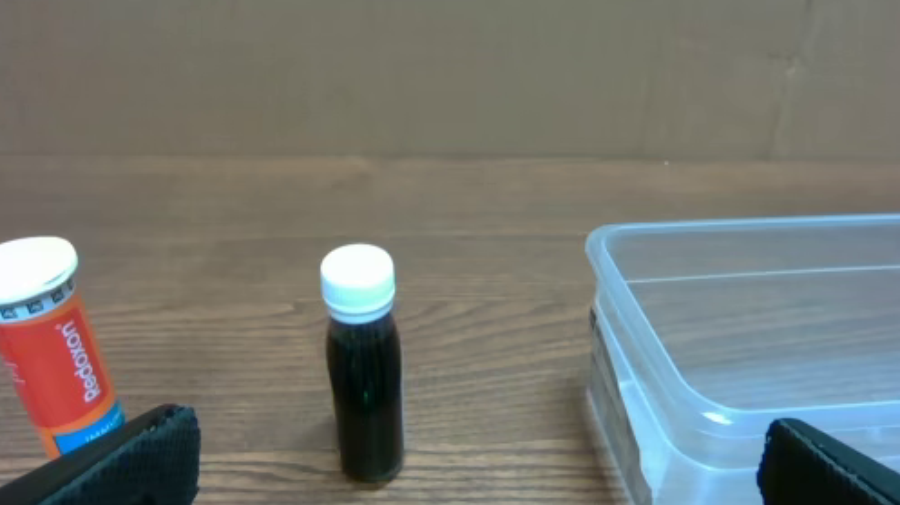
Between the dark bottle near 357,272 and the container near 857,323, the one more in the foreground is the dark bottle.
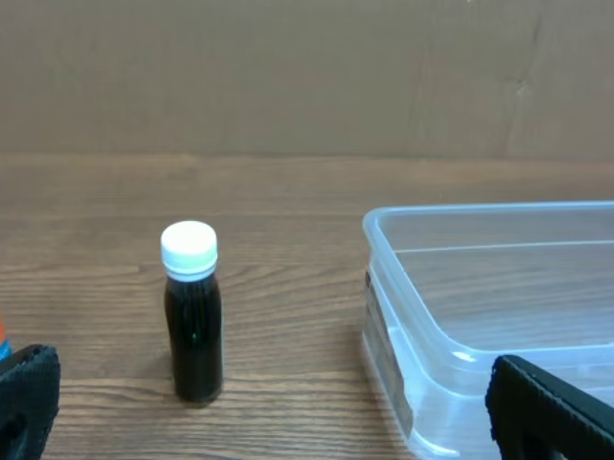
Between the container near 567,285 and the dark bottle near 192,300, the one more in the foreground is the dark bottle.
